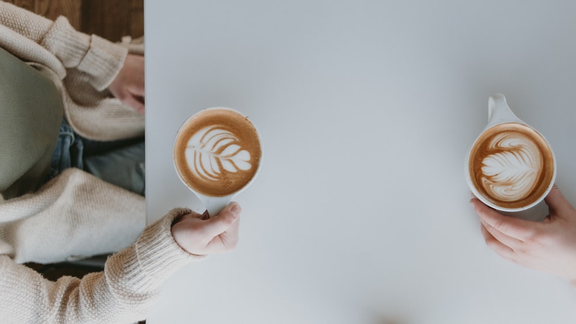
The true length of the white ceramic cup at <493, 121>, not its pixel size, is 12.1 centimeters.
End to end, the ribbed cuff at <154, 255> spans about 10.7 centimeters.
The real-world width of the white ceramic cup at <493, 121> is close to 8.6 centimeters.
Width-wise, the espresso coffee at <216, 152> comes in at 9.0 centimeters.
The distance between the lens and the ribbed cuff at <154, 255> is 60.7 centimeters.
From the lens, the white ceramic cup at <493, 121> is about 56.5 centimeters away.
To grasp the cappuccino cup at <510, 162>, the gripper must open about 9.2 centimeters.
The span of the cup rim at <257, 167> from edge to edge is 9.3 centimeters.
